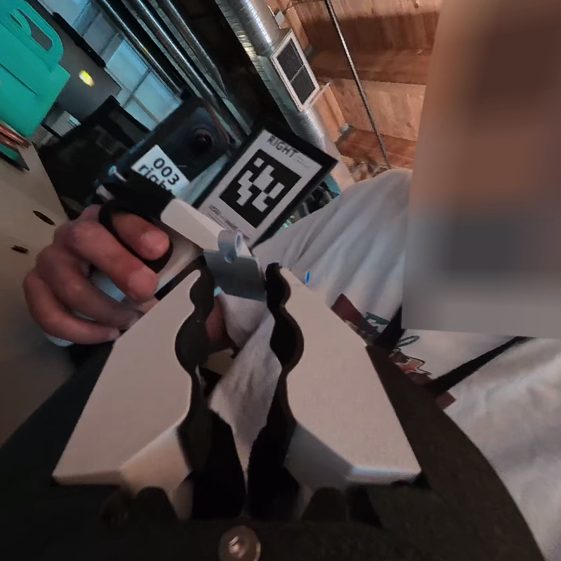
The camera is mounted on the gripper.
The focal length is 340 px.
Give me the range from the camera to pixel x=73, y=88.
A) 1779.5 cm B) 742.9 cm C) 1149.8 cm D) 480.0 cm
D) 480.0 cm
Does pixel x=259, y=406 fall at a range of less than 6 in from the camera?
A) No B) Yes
A) No
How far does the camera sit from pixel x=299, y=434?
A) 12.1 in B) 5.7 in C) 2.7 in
C) 2.7 in
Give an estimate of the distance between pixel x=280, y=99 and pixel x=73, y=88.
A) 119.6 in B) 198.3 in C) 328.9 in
A) 119.6 in
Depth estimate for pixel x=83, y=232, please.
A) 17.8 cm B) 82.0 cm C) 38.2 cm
A) 17.8 cm
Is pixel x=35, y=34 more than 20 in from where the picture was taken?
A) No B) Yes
B) Yes
